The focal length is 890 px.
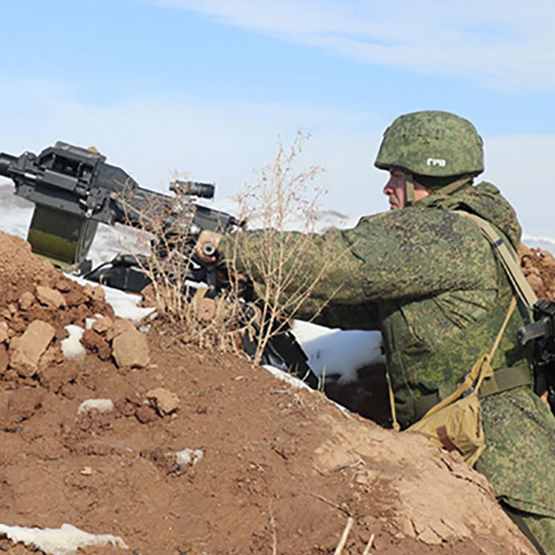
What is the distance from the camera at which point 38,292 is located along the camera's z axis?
4.00 metres

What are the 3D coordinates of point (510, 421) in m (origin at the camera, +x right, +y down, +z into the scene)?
(1.12, 0.69, 4.26)

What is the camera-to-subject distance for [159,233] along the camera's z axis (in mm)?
4669

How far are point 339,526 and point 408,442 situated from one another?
842mm

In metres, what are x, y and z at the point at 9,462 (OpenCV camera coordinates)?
(-0.94, 0.65, 3.10)

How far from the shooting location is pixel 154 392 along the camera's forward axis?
3550mm

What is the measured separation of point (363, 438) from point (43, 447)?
1.26m

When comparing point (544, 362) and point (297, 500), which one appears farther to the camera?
point (544, 362)

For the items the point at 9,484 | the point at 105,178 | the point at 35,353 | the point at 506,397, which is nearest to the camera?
the point at 9,484

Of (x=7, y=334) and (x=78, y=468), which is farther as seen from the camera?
(x=7, y=334)

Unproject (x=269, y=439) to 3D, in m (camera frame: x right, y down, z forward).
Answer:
(-0.03, 0.63, 3.45)

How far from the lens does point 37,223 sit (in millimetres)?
5635

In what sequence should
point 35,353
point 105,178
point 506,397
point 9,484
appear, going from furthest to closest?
point 105,178
point 506,397
point 35,353
point 9,484

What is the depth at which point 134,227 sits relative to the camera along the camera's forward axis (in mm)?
5083

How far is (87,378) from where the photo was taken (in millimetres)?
3729

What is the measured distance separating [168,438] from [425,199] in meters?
2.02

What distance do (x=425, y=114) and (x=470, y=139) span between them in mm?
287

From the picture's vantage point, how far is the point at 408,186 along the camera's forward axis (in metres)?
4.80

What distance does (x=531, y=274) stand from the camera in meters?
6.45

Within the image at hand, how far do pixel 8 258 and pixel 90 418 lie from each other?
1054mm

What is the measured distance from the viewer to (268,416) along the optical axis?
3.64 meters

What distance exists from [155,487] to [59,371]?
2.93 ft

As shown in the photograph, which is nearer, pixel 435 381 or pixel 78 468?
pixel 78 468
